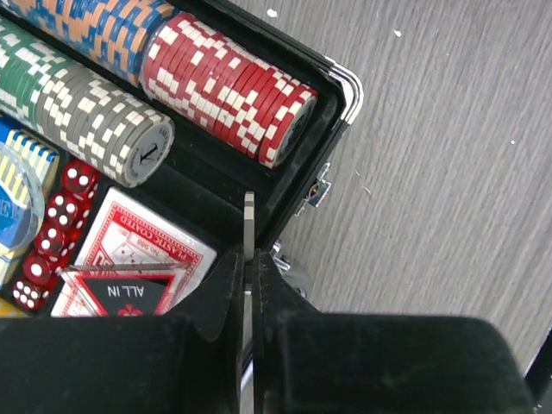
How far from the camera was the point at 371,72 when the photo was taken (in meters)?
0.189

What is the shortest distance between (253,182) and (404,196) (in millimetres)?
80

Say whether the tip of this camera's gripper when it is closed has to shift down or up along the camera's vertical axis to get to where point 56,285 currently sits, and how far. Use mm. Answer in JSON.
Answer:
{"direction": "down", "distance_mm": 27}

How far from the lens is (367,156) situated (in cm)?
19.8

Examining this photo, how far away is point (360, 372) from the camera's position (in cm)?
3.1

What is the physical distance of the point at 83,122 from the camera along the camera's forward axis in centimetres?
15.8

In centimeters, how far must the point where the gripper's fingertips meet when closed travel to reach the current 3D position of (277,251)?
5.8

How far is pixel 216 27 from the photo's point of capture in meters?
0.163

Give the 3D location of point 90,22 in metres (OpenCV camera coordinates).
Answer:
(-0.077, -0.076, 0.148)

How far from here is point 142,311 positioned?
0.191 metres

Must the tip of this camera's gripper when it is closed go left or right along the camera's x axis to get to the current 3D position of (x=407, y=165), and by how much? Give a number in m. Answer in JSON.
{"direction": "right", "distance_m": 0.080}

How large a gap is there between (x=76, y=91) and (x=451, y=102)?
0.581 feet

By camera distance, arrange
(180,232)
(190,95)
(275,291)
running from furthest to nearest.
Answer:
(180,232), (190,95), (275,291)

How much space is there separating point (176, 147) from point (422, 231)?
13.9cm

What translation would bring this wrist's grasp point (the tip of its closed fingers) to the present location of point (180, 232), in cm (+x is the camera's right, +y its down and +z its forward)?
(-3.6, -0.6, 3.9)

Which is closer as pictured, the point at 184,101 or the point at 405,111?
the point at 184,101

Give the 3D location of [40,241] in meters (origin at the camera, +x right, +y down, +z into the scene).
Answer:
(-0.128, 0.019, 0.194)

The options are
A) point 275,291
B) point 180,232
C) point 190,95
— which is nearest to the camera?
point 275,291

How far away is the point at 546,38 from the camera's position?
179mm

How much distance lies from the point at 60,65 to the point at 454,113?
0.619 ft

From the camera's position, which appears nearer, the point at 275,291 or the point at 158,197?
the point at 275,291

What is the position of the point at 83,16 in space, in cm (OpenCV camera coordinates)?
(-8.0, -7.9, 14.8)

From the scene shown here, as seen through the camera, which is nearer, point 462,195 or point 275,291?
point 275,291

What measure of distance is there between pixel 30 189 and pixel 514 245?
25.3cm

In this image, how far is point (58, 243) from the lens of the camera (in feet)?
0.636

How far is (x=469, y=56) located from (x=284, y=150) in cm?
10.3

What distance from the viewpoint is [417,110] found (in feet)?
0.626
